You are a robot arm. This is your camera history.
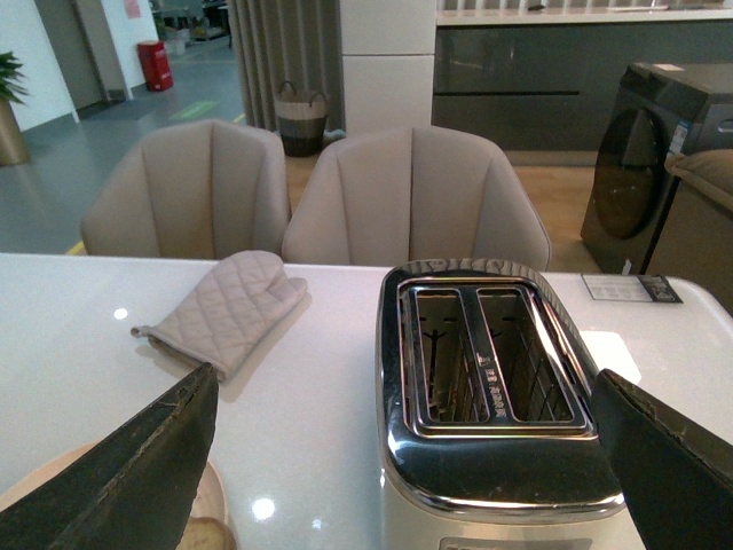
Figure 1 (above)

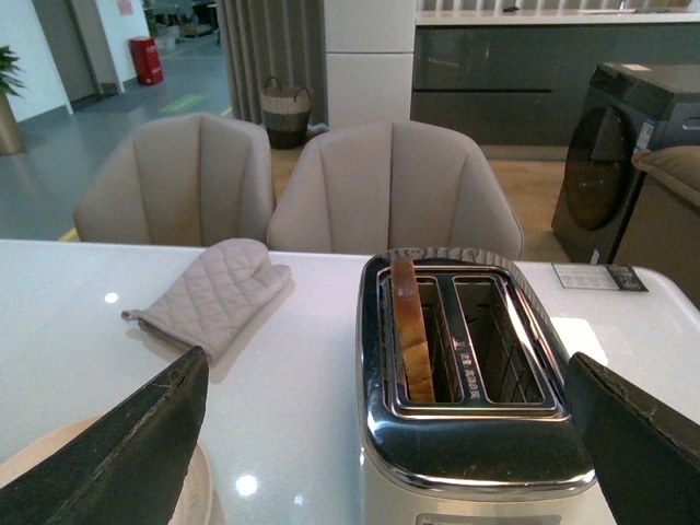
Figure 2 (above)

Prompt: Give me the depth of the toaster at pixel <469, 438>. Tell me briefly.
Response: Depth: 10.2 in.

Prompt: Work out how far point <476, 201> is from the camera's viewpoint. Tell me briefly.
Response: Roughly 34.4 in from the viewpoint.

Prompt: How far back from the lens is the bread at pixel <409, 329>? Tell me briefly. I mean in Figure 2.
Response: Estimated at 12.1 in.

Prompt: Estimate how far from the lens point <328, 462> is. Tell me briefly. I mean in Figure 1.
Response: I'd estimate 18.7 in.

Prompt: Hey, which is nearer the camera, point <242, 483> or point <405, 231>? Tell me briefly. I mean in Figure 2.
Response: Should be point <242, 483>.

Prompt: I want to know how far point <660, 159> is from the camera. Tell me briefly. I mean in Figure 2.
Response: Point <660, 159> sits about 57.5 in away.

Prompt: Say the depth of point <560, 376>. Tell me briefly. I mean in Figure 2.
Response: I'd say 11.9 in.

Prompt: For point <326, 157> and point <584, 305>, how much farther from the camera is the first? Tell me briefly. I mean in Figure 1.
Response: I'd say 7.7 in.

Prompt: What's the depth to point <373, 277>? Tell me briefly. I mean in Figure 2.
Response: 16.1 in, roughly.

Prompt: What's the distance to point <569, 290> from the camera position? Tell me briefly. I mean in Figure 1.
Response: Point <569, 290> sits about 29.0 in away.

